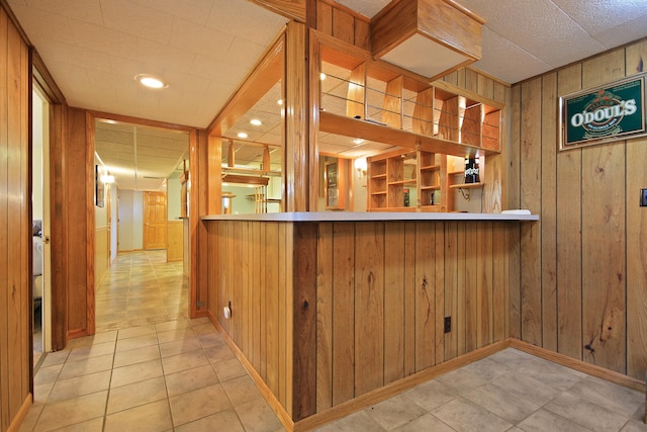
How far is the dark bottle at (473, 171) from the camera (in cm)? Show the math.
Endpoints: (470, 156), (472, 183)
Real size ≈ 24.2 cm
Size in pixels = √((472 - 470)² + (183 - 156)²) = 27 px
Focal length ≈ 300 px
Distance from the camera = focal length × real size / size in pixels = 300 × 24.2 / 27 = 268.9 cm
